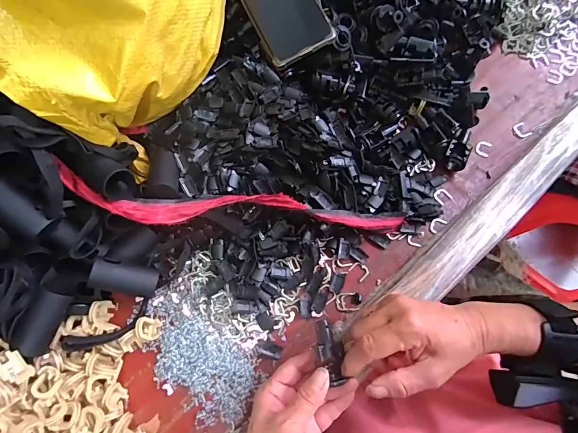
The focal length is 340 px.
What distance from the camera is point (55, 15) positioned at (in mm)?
247

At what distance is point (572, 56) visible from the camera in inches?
18.28

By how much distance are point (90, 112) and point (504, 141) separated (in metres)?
0.456

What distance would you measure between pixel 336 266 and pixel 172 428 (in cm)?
22.8

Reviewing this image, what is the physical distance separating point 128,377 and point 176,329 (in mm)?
67

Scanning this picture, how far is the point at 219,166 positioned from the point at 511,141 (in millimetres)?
359

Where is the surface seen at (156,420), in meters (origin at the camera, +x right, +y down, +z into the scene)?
(-0.129, 0.199, 0.334)

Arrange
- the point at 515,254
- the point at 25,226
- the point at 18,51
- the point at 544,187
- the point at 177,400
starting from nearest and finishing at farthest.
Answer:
the point at 18,51, the point at 25,226, the point at 177,400, the point at 544,187, the point at 515,254

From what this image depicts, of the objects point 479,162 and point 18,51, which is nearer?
point 18,51

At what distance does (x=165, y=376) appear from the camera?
1.120 feet

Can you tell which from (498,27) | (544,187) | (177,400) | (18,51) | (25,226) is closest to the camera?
(18,51)

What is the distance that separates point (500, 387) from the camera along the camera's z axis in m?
0.302

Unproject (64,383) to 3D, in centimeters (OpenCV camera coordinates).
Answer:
(-20.8, 15.6, 31.9)

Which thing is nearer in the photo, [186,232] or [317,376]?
[317,376]

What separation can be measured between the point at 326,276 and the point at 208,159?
181 mm

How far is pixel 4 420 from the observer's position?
0.291m

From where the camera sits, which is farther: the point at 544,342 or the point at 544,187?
the point at 544,187

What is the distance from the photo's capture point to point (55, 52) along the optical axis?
26.1 centimetres

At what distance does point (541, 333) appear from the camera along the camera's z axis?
0.279m

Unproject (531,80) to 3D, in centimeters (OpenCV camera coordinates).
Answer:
(32.1, -18.1, 45.5)

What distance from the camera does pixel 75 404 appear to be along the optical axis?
31.6 centimetres

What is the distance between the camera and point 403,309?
276 mm

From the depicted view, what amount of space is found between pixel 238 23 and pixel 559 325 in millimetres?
471
